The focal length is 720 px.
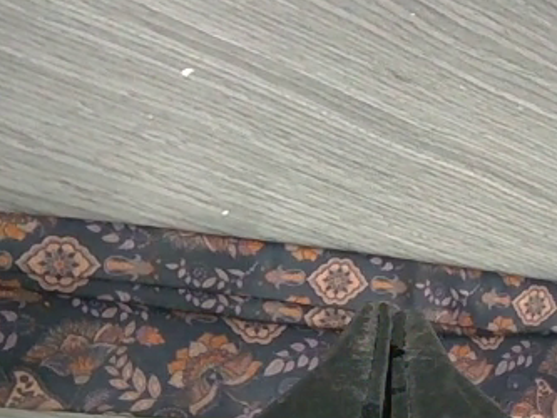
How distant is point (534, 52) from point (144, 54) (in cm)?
15.4

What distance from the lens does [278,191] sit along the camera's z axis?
243mm

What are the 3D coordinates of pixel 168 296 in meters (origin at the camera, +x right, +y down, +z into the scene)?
(-0.033, 0.027, 0.228)

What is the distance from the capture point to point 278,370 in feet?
0.79

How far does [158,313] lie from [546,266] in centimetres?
15.3

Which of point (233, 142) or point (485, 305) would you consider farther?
point (485, 305)

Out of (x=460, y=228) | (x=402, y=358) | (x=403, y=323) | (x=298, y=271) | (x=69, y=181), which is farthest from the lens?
(x=460, y=228)

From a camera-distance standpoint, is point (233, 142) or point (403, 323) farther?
point (233, 142)

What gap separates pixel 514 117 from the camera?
0.916 feet

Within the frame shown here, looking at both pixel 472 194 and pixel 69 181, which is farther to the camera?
pixel 472 194

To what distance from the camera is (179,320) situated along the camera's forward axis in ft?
0.76

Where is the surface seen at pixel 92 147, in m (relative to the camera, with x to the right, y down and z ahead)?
(-0.053, -0.018, 0.224)

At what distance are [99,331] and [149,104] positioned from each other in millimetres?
70

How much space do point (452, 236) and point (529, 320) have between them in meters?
0.05

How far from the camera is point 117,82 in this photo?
22.8 centimetres

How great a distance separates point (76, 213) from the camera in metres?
0.22

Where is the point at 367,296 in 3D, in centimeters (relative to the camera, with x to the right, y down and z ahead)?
(3.1, 3.1, 25.0)

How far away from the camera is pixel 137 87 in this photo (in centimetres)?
23.0

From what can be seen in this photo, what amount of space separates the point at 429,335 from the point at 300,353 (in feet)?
0.42

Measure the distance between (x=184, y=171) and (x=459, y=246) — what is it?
105 mm

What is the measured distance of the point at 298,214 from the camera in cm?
24.5

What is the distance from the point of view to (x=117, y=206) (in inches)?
8.88

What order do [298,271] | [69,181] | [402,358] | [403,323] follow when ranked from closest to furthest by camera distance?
[402,358] < [403,323] < [69,181] < [298,271]
